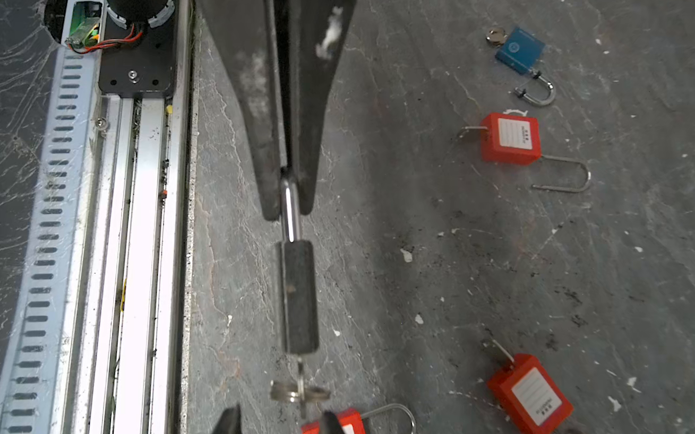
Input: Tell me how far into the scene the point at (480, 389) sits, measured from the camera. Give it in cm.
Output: 31.9 centimetres
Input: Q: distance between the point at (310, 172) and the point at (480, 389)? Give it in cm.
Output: 28.3 centimetres
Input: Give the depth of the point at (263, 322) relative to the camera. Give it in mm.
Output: 292 millimetres
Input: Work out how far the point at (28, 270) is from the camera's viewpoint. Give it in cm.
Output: 25.6 centimetres
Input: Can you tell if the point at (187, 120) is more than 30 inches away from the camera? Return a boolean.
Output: false
